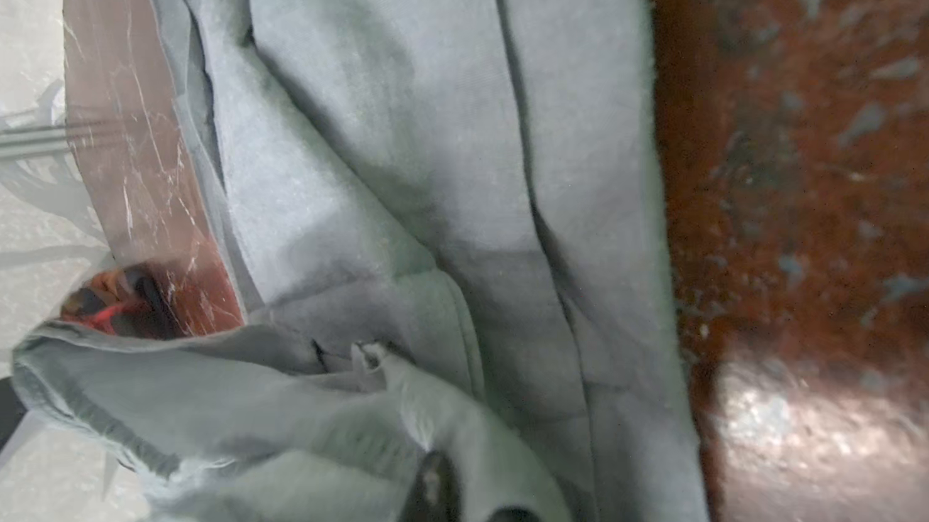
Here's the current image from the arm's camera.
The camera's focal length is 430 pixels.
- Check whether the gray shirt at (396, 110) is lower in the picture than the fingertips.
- No.
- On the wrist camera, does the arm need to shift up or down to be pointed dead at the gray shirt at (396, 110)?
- Per the wrist feed, pointing the jaws at the gray shirt at (396, 110) needs a move up.
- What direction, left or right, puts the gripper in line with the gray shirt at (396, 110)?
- Relative to the gripper, the gray shirt at (396, 110) is on the left.
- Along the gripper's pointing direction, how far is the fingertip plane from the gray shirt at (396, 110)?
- Along the gripper's pointing direction, the gray shirt at (396, 110) lies ahead of the fingertips by 5.7 cm.
